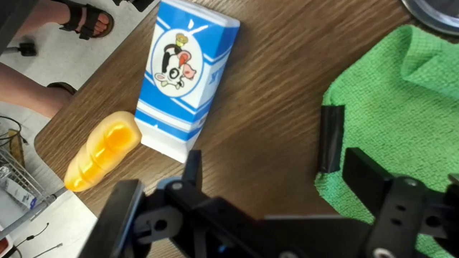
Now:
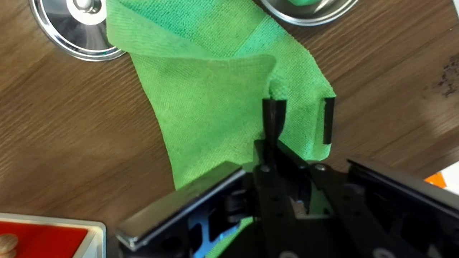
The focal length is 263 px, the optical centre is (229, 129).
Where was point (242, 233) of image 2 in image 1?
on the gripper
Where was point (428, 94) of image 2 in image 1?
out of view
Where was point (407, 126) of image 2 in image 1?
out of view
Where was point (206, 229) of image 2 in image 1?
on the gripper
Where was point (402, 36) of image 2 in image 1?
out of view
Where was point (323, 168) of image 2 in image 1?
on the gripper
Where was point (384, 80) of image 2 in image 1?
out of view
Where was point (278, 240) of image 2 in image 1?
on the gripper
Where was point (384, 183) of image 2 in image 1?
on the gripper
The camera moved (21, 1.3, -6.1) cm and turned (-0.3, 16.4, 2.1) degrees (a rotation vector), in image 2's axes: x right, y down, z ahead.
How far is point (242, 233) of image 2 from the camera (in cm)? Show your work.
In image 1: it moves with the camera, so can't triangulate
Depth by eye ≈ 8.9 cm
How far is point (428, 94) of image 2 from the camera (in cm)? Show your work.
In image 1: out of view, so can't triangulate
Depth by eye ≈ 27.4 cm
